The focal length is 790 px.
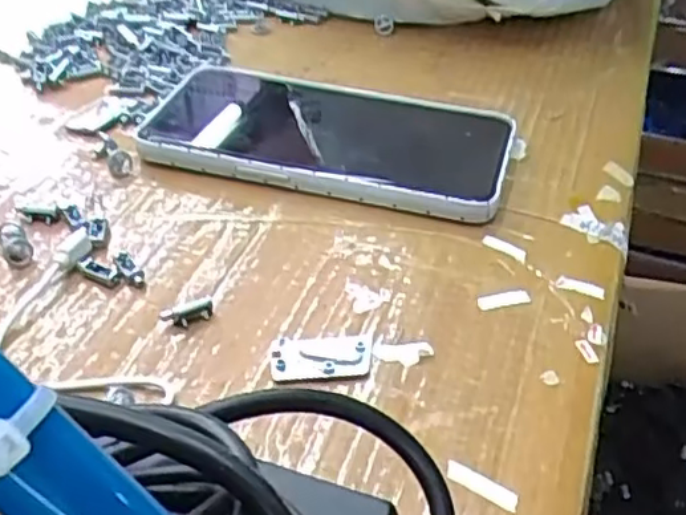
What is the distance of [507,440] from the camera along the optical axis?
0.824 ft

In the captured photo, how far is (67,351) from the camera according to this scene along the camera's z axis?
0.914ft

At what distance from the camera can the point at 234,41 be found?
18.28 inches

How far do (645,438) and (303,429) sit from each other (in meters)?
0.68

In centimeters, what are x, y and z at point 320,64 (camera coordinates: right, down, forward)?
(-1.2, -10.7, 44.1)

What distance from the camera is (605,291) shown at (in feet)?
1.00

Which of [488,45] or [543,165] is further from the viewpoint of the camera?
[488,45]

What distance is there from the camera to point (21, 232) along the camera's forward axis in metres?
0.32

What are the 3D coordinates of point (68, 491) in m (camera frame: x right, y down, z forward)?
(-0.035, 0.030, 0.103)

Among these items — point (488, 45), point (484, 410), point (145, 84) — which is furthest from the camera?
point (488, 45)

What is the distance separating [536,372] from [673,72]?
2.213 feet

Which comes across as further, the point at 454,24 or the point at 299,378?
the point at 454,24

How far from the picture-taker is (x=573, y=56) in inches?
18.14

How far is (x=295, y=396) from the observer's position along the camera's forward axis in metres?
0.19

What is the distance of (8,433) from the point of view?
0.09 metres

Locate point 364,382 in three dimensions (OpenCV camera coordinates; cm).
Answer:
(0.7, 4.2, 26.5)

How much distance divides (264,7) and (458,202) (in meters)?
0.23

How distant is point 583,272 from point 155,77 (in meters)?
0.24

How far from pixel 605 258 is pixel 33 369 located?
22.2 cm

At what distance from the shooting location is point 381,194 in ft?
1.10

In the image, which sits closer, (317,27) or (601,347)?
(601,347)

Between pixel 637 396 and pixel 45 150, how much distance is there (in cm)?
71.7

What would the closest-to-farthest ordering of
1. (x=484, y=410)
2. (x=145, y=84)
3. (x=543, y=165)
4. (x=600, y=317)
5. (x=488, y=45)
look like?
(x=484, y=410) < (x=600, y=317) < (x=543, y=165) < (x=145, y=84) < (x=488, y=45)
